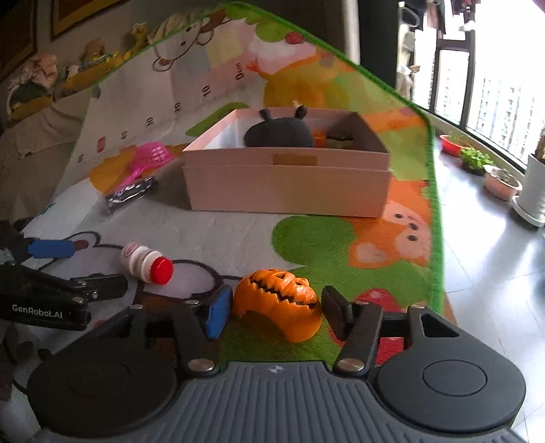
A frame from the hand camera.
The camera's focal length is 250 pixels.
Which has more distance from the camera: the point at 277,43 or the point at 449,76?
point at 449,76
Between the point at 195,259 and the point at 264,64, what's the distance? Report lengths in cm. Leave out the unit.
48.9
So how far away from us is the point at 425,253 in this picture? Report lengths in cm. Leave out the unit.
19.8
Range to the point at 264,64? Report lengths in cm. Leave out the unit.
48.7
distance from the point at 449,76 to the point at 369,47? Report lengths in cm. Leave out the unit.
223.7
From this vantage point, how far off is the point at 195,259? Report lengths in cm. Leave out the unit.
20.4
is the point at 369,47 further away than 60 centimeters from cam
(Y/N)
Y
